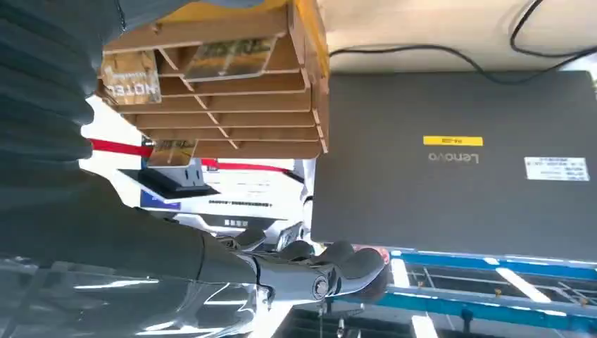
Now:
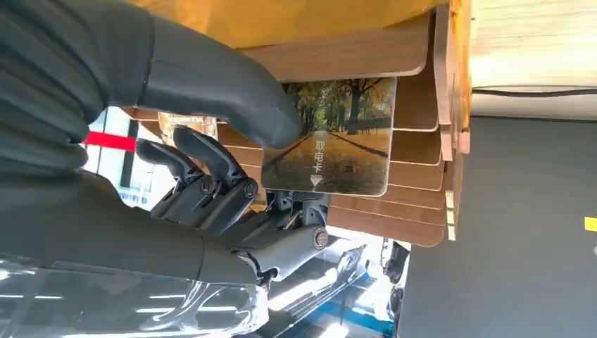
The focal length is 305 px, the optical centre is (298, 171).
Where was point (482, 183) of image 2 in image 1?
[360, 122]
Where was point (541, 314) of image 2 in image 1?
[399, 203]
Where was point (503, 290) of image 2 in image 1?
[376, 192]
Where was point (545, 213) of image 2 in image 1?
[400, 136]
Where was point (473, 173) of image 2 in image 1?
[353, 115]
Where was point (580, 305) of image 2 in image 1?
[420, 192]
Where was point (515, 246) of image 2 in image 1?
[383, 161]
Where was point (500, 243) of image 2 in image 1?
[373, 162]
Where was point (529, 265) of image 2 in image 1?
[392, 172]
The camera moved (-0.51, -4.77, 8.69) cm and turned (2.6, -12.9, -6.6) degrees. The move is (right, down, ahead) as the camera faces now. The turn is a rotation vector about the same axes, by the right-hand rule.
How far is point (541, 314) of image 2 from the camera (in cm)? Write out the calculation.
Match in image 1: (399, 203)
Lens distortion: small
Corrected for the turn = (399, 203) rotated by (-2.6, 12.9, 6.6) degrees = (478, 238)
Shift in y = 238 − 314 = -76 px
Pixels from centre = 238 − 171 = 67 px
Depth = (focal length × move down − pixels from centre × move ahead) / shift = (305 × (-4.77) − 67 × 8.69) / (-76) = (-1454.85 − 582.23) / (-76) = -2037.08 / (-76) = 26.8 cm
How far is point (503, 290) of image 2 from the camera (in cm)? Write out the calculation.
Match in image 1: (376, 192)
Lens distortion: small
Corrected for the turn = (376, 192) rotated by (-2.6, 12.9, 6.6) degrees = (451, 222)
Shift in y = 222 − 290 = -68 px
Pixels from centre = 222 − 171 = 51 px
Depth = (focal length × move down − pixels from centre × move ahead) / shift = (305 × (-4.77) − 51 × 8.69) / (-68) = (-1454.85 − 443.19) / (-68) = -1898.04 / (-68) = 27.9 cm
